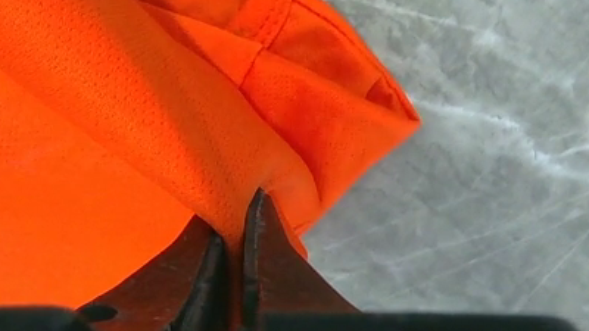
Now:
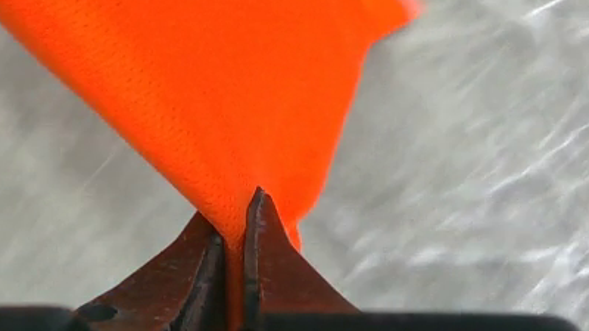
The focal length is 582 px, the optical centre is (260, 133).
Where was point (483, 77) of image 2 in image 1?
[549, 282]
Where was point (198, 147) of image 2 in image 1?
moved
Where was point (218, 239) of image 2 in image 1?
on the gripper
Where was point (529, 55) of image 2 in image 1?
out of view
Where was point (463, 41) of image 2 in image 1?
[506, 241]
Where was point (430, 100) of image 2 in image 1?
hidden
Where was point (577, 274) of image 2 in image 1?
out of view
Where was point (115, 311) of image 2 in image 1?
on the gripper
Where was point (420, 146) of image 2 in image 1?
out of view
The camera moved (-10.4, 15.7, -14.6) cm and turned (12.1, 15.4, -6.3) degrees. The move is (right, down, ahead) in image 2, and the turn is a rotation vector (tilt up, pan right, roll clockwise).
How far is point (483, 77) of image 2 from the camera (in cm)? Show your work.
Same point in image 1: (549, 282)
Lens distortion: small
Corrected for the turn = (549, 282) rotated by (-12.1, -15.4, 6.3) degrees = (364, 426)
Parallax in y = 426 − 77 = 349 px
Pixels from centre = 426 − 133 = 293 px
Depth = (focal length × move down − pixels from centre × move ahead) / parallax = (582 × 15.7 − 293 × (-14.6)) / 349 = (9137.4 − (-4277.8)) / 349 = 13415.2 / 349 = 38.4 cm
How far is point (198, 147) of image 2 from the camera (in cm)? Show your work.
Same point in image 1: it moved, so can't triangulate
Depth ≈ 12.9 cm
